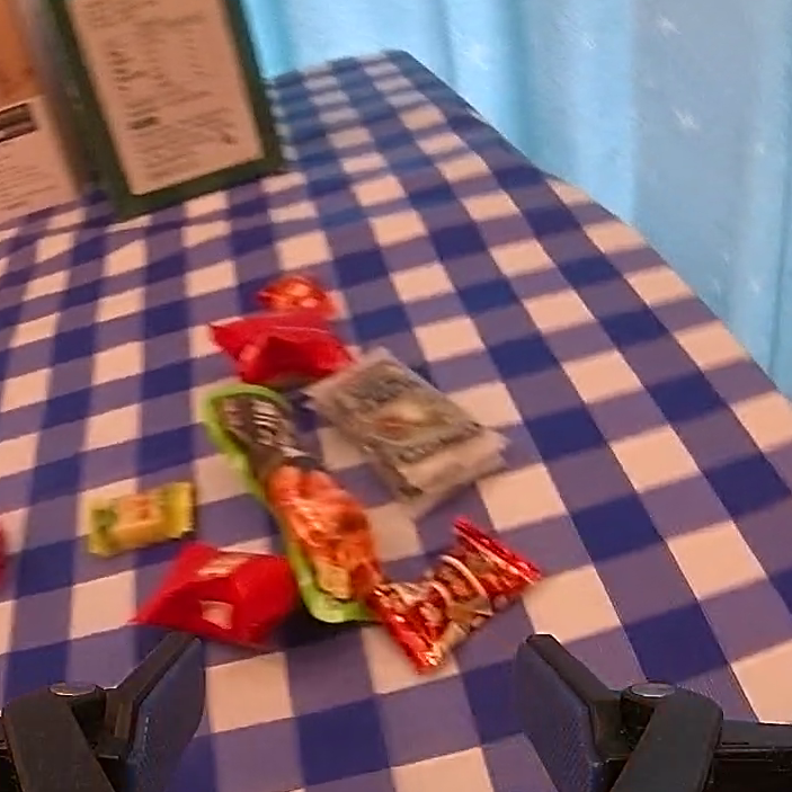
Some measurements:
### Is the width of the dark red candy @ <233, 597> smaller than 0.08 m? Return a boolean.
True

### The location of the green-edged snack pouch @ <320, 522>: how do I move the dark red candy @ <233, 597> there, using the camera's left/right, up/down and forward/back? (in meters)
0.029 m to the right, then 0.025 m up, then 0.009 m forward

